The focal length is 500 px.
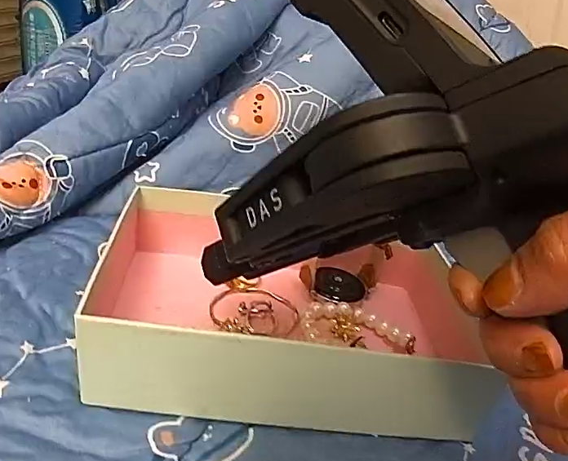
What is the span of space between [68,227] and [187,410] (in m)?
0.188

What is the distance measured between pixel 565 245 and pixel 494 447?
16.7 cm

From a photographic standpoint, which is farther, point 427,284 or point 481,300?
point 427,284

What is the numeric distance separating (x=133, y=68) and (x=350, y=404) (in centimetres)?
30.5

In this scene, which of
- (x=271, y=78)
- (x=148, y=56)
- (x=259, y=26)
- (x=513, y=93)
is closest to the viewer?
(x=513, y=93)

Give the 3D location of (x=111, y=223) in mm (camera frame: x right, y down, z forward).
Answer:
(-124, -8, 351)

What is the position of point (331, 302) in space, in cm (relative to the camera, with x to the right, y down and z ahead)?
(3.0, 4.4, 31.3)

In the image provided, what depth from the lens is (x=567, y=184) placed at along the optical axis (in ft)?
0.333

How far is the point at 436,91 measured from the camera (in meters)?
0.115

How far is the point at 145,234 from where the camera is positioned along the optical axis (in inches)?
12.94

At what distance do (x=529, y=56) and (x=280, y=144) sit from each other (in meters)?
0.330

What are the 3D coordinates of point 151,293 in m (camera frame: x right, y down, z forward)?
(-0.079, 0.037, 0.291)

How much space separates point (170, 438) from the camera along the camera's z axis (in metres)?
0.194

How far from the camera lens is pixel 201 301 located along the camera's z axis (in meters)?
0.293

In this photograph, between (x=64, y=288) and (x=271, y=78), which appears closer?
(x=64, y=288)

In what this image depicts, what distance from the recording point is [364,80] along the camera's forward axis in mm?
434

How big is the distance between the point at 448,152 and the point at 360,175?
0.068 feet

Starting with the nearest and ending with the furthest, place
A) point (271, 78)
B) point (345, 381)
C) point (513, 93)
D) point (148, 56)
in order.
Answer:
point (513, 93) → point (345, 381) → point (148, 56) → point (271, 78)

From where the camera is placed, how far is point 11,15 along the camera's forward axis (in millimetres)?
1424

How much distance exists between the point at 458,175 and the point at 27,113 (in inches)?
13.41

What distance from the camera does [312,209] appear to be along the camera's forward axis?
0.410 ft

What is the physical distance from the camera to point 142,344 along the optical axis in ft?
0.622

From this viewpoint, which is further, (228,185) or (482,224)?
(228,185)
